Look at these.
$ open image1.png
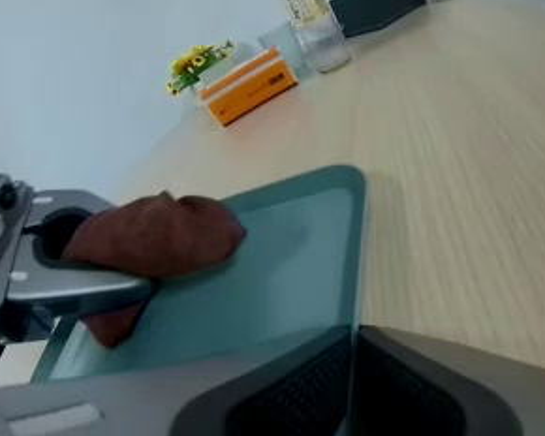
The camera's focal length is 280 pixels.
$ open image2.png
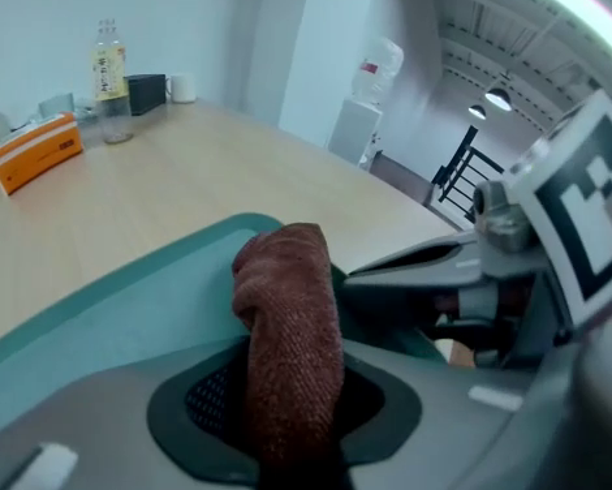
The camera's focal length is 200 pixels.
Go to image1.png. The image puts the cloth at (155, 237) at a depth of 17.0 cm.
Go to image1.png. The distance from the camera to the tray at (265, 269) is 17.1 cm.
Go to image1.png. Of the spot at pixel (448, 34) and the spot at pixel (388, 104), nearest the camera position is the spot at pixel (388, 104).
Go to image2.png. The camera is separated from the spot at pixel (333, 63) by 82.4 cm.
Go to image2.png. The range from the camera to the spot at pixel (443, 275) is 9.7 cm.
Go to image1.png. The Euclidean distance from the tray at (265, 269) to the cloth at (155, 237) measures 6.7 cm.
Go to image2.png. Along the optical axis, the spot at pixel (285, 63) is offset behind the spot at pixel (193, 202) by 45.6 cm.
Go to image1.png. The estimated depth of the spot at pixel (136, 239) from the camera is 17.2 cm.
